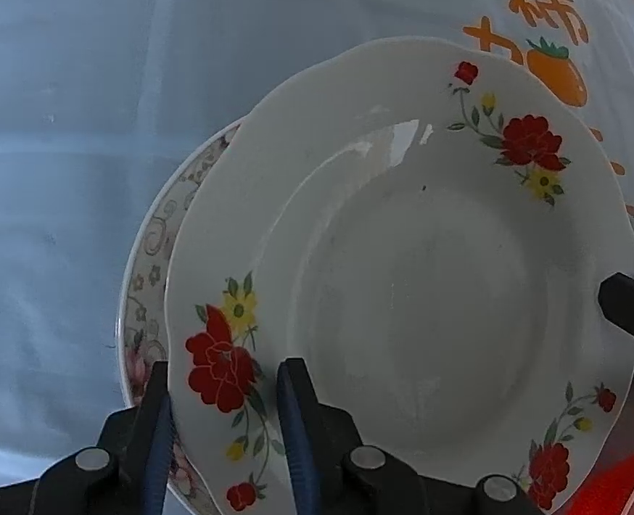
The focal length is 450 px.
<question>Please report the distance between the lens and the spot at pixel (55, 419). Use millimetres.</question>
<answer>That's 146 millimetres.</answer>
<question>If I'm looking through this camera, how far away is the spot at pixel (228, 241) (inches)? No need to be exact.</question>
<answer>4 inches, roughly.</answer>
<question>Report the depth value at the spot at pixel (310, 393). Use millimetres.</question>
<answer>Around 103 millimetres.</answer>
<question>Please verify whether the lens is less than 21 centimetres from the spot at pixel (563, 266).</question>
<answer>Yep.</answer>
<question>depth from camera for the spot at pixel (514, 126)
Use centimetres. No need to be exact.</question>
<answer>Estimated at 14 centimetres.</answer>
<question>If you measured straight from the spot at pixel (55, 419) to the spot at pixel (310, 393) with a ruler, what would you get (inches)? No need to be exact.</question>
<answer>Looks like 4 inches.</answer>
